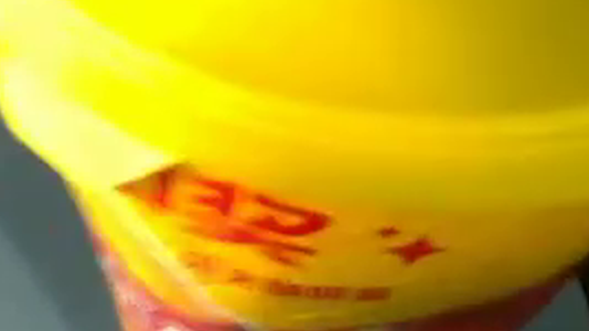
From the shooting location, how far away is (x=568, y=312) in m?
0.266

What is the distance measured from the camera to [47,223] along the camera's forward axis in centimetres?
26.7

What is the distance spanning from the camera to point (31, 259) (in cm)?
25.8

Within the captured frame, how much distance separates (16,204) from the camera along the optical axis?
27.0 cm
